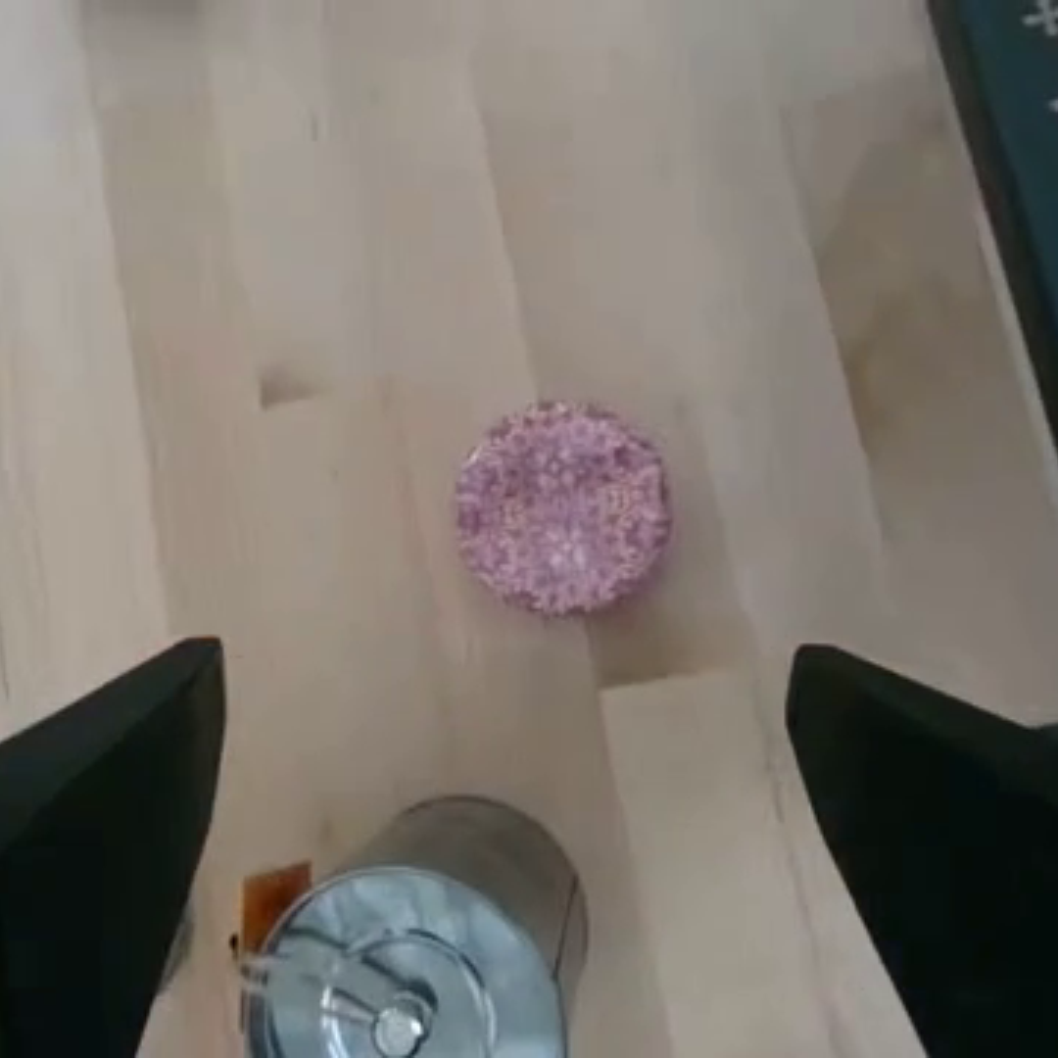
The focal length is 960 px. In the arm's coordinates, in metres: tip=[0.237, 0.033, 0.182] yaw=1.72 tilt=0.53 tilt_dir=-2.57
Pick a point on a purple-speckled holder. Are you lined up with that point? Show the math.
Purple-speckled holder: pixel (565, 515)
Spot straight below the gripper: (607, 654)
Offset right in the image ≈ -0.009 m
Offset up in the image ≈ 0.039 m
Image right, in the arm's axes = (cos(yaw), sin(yaw)) = (cos(1.72), sin(1.72)) = (-0.149, 0.989)
Image up, in the arm's axes = (-sin(yaw), cos(yaw)) = (-0.989, -0.149)
Move = offset right · image right + offset up · image up = -0.009 · (-0.149, 0.989) + 0.039 · (-0.989, -0.149) = (-0.037, -0.015) m
Target = tip + move = (0.237, 0.033) + (-0.037, -0.015) = (0.200, 0.018) m
Distance to move = √((-0.037)² + (-0.015)²) = 0.040 m
Lined up (within 0.02 m)? 0.040 ≥ 0.02, so no
